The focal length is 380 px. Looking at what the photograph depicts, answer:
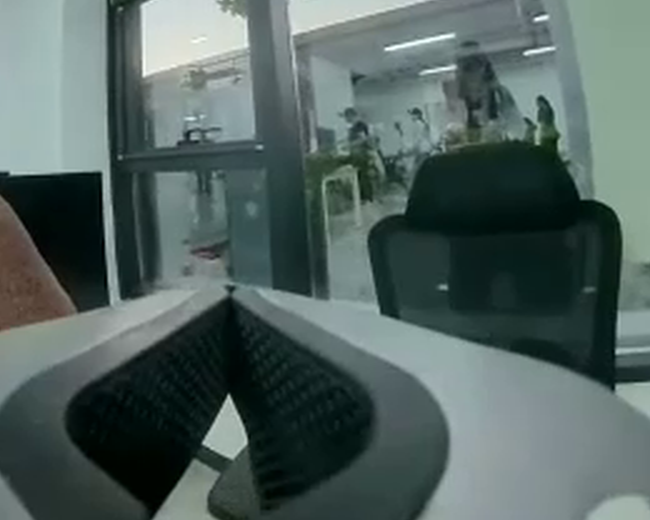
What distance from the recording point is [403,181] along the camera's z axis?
3.692ft

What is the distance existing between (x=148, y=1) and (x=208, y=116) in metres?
0.674

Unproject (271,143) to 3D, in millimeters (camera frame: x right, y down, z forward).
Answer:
(-168, -366, 1178)

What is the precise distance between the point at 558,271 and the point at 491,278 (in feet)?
0.442

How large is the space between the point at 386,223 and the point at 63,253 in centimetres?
87.2

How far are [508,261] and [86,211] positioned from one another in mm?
1091

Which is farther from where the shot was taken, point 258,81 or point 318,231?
point 318,231

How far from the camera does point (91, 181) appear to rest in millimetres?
982

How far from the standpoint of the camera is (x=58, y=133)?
1321 millimetres

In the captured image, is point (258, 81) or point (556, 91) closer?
point (556, 91)

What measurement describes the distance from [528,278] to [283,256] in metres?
0.730

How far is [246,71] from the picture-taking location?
1.190 m

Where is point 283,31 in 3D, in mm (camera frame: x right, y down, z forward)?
(-113, -722, 1057)

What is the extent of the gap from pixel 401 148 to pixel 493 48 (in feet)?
1.250

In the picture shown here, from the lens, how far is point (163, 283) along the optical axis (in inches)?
69.55

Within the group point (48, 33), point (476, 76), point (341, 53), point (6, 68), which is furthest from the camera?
point (6, 68)

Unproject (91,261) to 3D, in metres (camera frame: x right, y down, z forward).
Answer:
(-0.685, 0.047, 1.036)

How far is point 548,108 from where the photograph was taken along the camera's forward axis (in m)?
0.870

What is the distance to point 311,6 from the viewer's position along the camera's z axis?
1.021m

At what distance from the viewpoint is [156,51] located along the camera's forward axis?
4.434ft

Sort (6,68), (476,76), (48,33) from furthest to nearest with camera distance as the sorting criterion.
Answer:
1. (6,68)
2. (48,33)
3. (476,76)

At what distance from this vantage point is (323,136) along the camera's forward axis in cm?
118.4

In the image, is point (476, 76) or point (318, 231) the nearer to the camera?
point (476, 76)
